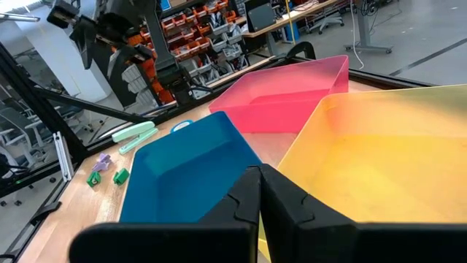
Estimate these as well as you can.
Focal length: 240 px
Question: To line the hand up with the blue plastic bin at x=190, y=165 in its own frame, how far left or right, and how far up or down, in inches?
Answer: left: 3.8 inches, down: 6.6 inches

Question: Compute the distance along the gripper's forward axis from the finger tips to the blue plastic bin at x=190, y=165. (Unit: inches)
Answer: 12.5 inches

